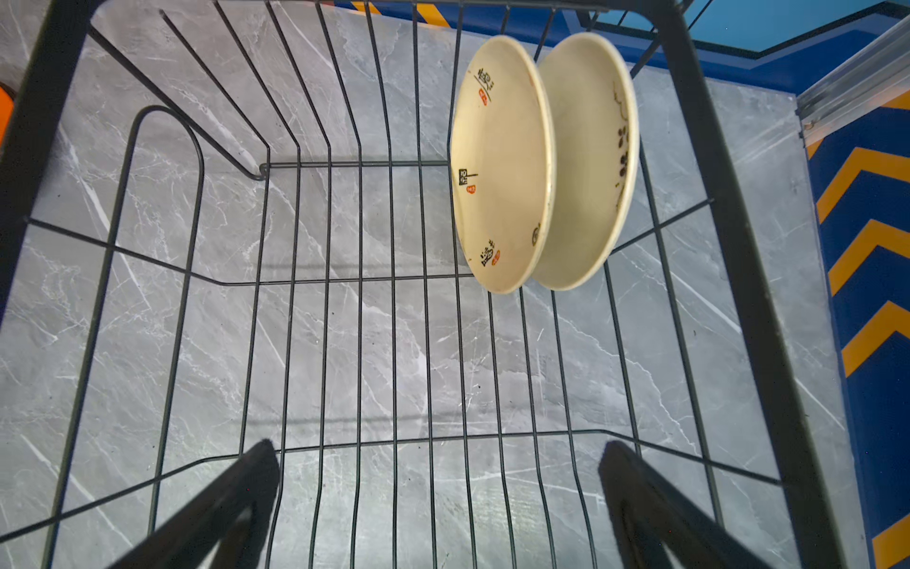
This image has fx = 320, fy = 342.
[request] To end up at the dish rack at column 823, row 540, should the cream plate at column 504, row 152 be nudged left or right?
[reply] Right.
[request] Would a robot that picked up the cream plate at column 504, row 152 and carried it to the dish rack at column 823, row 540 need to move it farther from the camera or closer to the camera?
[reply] Closer.
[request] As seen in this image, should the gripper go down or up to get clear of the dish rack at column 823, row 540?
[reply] Up.
